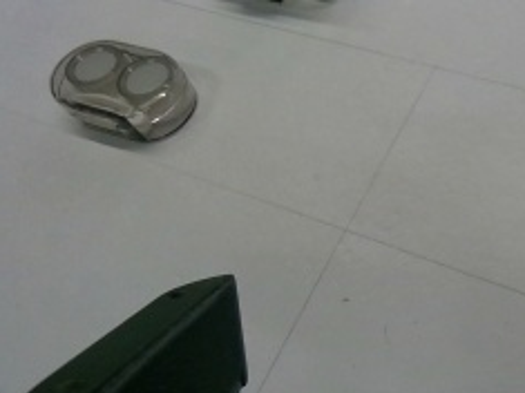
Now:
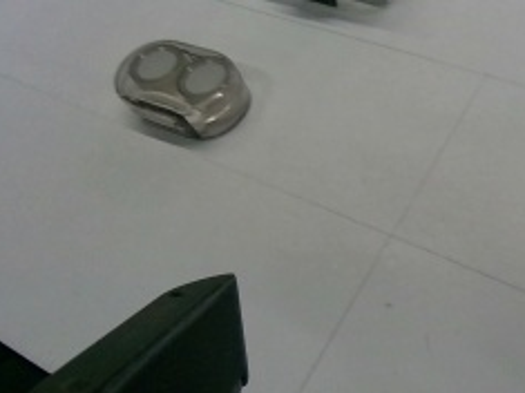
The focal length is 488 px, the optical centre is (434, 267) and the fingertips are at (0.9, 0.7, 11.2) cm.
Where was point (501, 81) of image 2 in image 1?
[450, 73]
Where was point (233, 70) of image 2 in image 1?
[176, 69]
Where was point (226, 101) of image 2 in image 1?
[171, 101]
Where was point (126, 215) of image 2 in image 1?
[69, 222]
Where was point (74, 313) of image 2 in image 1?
[17, 326]
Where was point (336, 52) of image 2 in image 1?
[283, 49]
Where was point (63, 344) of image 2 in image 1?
[5, 359]
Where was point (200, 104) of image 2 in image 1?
[142, 105]
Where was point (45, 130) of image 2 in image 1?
out of view
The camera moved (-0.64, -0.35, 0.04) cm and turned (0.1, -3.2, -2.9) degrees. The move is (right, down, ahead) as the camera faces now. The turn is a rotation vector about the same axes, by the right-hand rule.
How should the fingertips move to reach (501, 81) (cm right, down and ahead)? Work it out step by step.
Same point in image 1: (450, 73)
Lens distortion: small
Corrected for the turn = (450, 73) rotated by (-0.1, 3.2, 2.9) degrees = (487, 75)
Shift in x = 487 - 501 = -14 px
Pixels from centre = 487 - 434 = 53 px
Depth = (focal length * move right - pixels from centre * move ahead) / shift = (488 * (-0.64) - 53 * 0.04) / (-14) = (-312.32 - 2.12) / (-14) = -314.44 / (-14) = 22.5 cm
Right of the camera = (x - centre x) * depth / focal length = (501 - 434) * 22.5 / 488 = 3.1 cm
Down from the camera = (y - centre y) * depth / focal length = (81 - 267) * 22.5 / 488 = -8.6 cm
Offset = (right, down, depth) - fingertips = (3.1, -8.6, 22.5) - (0.9, 0.7, 11.2) = (2.2, -9.3, 11.3) cm
Between the fingers? no
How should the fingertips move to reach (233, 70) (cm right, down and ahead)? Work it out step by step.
Same point in image 1: (176, 69)
Lens distortion: small
Corrected for the turn = (176, 69) rotated by (-0.1, 3.2, 2.9) degrees = (220, 63)
Shift in x = 220 - 233 = -13 px
Pixels from centre = 220 - 434 = -214 px
Depth = (focal length * move right - pixels from centre * move ahead) / shift = (488 * (-0.64) - (-214) * 0.04) / (-13) = (-312.32 - (-8.56)) / (-13) = -303.76 / (-13) = 23.4 cm
Right of the camera = (x - centre x) * depth / focal length = (233 - 434) * 23.4 / 488 = -9.6 cm
Down from the camera = (y - centre y) * depth / focal length = (70 - 267) * 23.4 / 488 = -9.4 cm
Offset = (right, down, depth) - fingertips = (-9.6, -9.4, 23.4) - (0.9, 0.7, 11.2) = (-10.5, -10.1, 12.2) cm
Between the fingers? no
